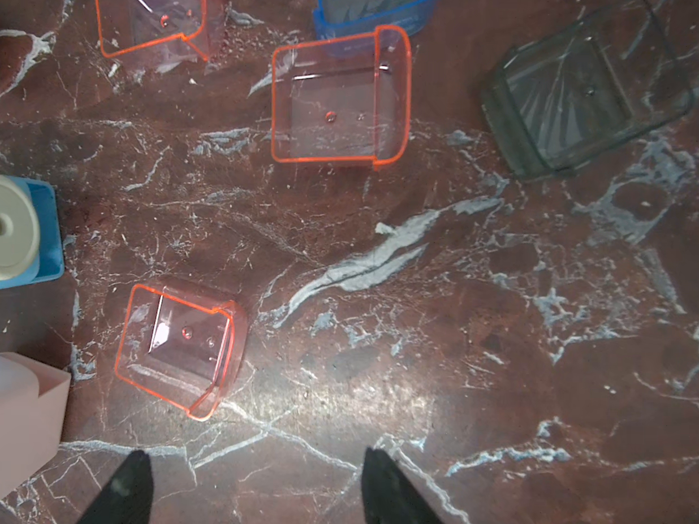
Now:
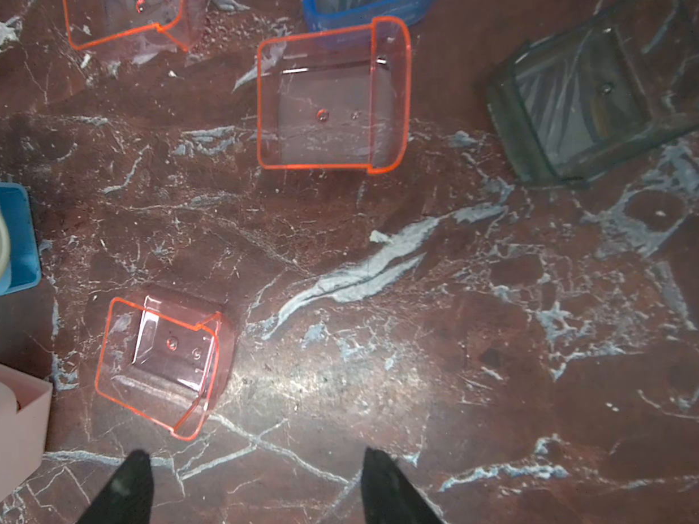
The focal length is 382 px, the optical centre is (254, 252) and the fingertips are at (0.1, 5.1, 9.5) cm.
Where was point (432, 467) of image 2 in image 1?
[438, 451]
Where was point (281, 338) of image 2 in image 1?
[292, 326]
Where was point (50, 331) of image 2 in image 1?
[70, 322]
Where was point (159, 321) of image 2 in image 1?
[174, 311]
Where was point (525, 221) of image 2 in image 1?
[520, 212]
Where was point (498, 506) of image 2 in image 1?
[503, 490]
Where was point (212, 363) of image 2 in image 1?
[226, 351]
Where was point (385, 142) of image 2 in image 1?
[388, 141]
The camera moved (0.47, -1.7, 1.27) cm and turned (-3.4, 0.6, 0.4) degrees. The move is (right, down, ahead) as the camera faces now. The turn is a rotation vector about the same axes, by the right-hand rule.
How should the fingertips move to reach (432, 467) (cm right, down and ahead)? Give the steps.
Same point in image 1: (438, 451)
Lens distortion: small
Corrected for the turn = (438, 451) rotated by (3.4, -0.6, -0.4) degrees = (429, 421)
Parallax in y = 421 - 467 = -46 px
Pixels from centre = 421 - 252 = 169 px
Depth = (focal length × move down - pixels from centre × move ahead) / parallax = (382 × (-1.7) - 169 × 1.27) / (-46) = (-649.4 - 214.63) / (-46) = -864.03 / (-46) = 18.8 cm
Right of the camera ≈ 8.8 cm
Down from the camera ≈ 9.9 cm
From the fingertips = (right, down, depth) - fingertips = (8.8, 9.9, 18.8) - (0.1, 5.1, 9.5) = (8.7, 4.8, 9.3) cm
Would the fingertips close on that exact spot? no
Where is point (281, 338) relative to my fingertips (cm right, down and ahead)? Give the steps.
Same point in image 1: (292, 326)
Lens distortion: small
Corrected for the turn = (292, 326) rotated by (3.4, -0.6, -0.4) degrees = (288, 302)
Parallax in y = 302 - 338 = -36 px
Pixels from centre = 302 - 252 = 50 px
Depth = (focal length × move down - pixels from centre × move ahead) / parallax = (382 × (-1.7) - 50 × 1.27) / (-36) = (-649.4 - 63.5) / (-36) = -712.9 / (-36) = 19.8 cm
Right of the camera ≈ 1.4 cm
Down from the camera ≈ 4.1 cm
From the fingertips = (right, down, depth) - fingertips = (1.4, 4.1, 19.8) - (0.1, 5.1, 9.5) = (1.3, -1.0, 10.3) cm
Would the fingertips close on that exact spot? no
